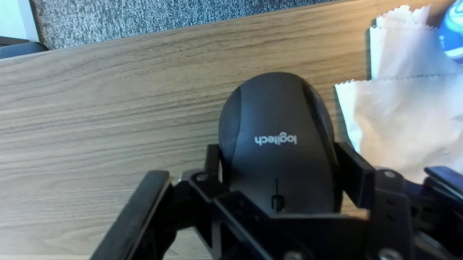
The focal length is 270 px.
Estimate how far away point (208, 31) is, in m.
0.227
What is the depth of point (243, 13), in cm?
90.8
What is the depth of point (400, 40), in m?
0.194
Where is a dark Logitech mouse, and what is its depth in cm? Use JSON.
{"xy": [277, 134], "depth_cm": 13.2}
